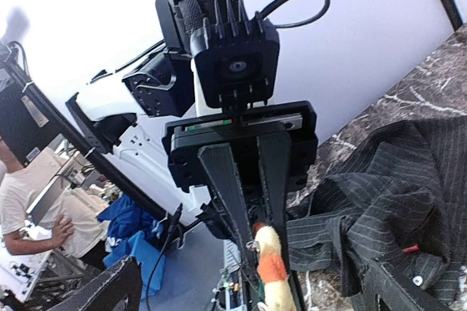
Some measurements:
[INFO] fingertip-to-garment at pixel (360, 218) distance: 23.1 cm.
